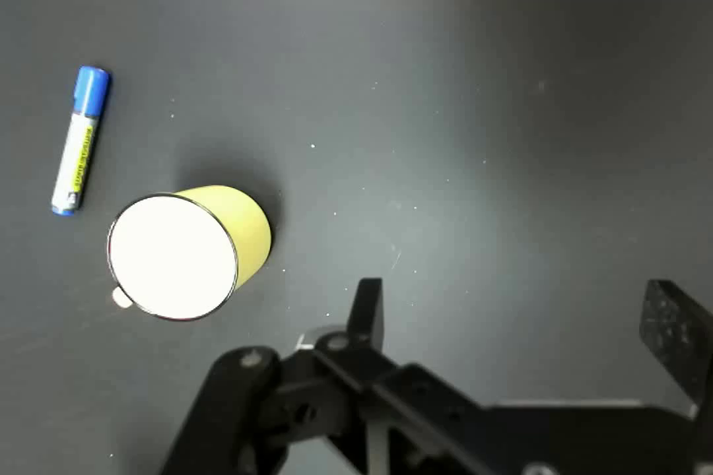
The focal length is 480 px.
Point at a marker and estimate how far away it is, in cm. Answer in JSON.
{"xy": [80, 140], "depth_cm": 40.7}
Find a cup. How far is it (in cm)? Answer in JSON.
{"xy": [187, 254], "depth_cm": 34.8}
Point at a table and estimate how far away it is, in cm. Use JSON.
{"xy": [462, 164], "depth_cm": 40.8}
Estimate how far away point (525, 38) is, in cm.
38.1
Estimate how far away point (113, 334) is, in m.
0.47
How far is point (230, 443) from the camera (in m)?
0.08
